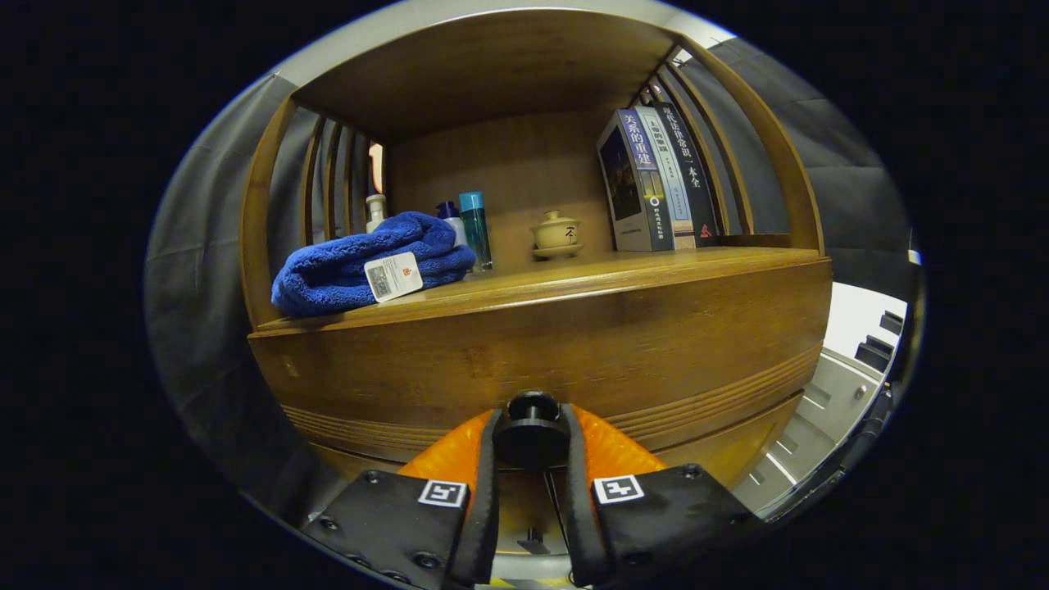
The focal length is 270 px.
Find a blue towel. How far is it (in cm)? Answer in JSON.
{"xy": [322, 288], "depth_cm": 14.6}
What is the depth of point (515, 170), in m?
0.472
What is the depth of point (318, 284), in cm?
14.6
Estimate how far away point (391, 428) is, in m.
0.153
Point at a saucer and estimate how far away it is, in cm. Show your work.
Pixel: (562, 251)
Edges: (534, 254), (580, 248)
Apparent size = √((580 - 534)² + (254 - 248)²) = 46 px
Actual size ≈ 7.6 cm
Distance from the camera = focal length · actual size / apparent size = 270 · 7.6 / 46 = 44.6 cm
